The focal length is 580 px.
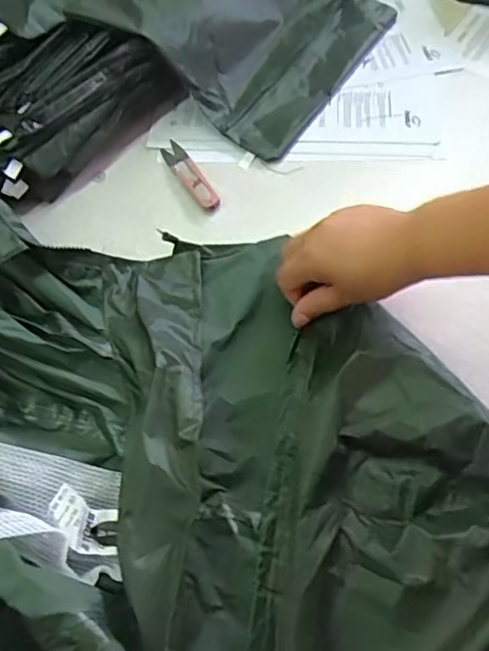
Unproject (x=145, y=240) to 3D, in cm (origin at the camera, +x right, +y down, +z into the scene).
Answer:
(-9.3, -8.0, 54.9)

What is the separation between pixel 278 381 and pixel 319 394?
0.052m

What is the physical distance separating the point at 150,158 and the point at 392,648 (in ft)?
1.544

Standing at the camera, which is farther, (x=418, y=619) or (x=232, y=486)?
(x=232, y=486)

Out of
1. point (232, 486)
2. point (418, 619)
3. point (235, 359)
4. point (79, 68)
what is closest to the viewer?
point (418, 619)

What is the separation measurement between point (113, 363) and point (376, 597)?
9.86 inches

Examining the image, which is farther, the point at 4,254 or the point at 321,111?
the point at 321,111

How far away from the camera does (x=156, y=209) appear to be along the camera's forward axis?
1.867 feet

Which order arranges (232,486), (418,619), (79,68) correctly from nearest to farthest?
(418,619) < (232,486) < (79,68)

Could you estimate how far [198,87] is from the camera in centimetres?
58.9

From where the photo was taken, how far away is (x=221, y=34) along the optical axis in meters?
0.605

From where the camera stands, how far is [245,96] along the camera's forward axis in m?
0.611

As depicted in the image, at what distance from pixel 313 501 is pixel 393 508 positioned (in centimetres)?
6.2

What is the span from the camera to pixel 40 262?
1.644 ft

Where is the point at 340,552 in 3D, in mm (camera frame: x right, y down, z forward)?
(63, 150, 388)

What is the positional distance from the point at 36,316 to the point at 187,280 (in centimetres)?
12.7

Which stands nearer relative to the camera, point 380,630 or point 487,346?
point 380,630

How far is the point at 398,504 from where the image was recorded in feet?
1.323

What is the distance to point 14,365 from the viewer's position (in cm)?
46.7

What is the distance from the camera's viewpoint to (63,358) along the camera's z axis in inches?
18.21

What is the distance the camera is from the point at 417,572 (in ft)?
1.219

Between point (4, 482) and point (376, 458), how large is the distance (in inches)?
10.29

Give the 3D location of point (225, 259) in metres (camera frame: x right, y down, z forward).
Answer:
(-0.017, -0.059, 0.520)
